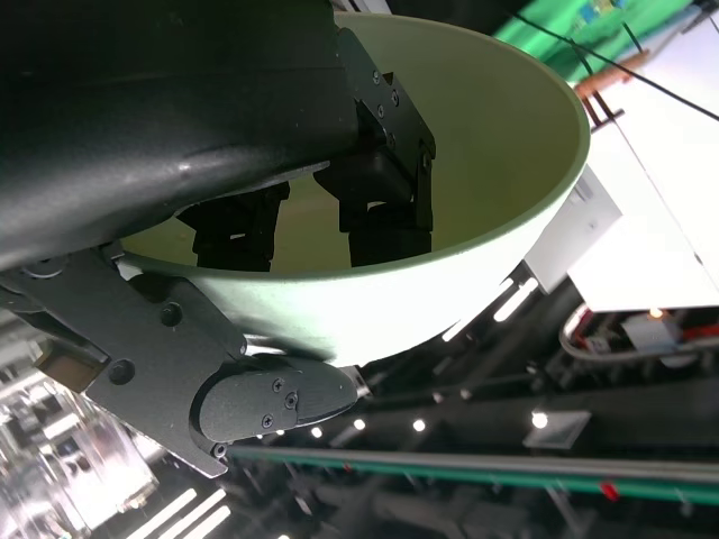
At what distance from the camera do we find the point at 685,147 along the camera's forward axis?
1542 millimetres

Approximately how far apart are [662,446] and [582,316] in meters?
1.892

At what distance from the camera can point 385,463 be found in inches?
183.60

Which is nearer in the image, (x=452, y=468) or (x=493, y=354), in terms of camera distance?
(x=452, y=468)

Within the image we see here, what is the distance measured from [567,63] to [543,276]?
522 millimetres

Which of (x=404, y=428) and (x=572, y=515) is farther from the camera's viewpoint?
(x=404, y=428)

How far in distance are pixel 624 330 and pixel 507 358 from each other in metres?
1.273

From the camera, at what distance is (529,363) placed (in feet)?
15.442

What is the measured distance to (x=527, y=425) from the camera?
401.2 centimetres

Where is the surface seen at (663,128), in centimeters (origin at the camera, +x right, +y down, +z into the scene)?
(107.6, -51.6, 157.6)

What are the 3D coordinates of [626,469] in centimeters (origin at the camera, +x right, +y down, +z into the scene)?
(167.9, 129.7, 281.3)

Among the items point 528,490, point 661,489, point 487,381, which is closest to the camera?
point 661,489

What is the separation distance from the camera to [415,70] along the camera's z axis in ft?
0.731

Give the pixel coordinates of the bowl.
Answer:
[472, 147]

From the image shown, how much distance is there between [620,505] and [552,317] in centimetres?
229.4

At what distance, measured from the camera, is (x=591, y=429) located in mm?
3479

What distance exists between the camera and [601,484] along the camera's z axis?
292.4cm

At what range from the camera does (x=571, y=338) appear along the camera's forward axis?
4.587m
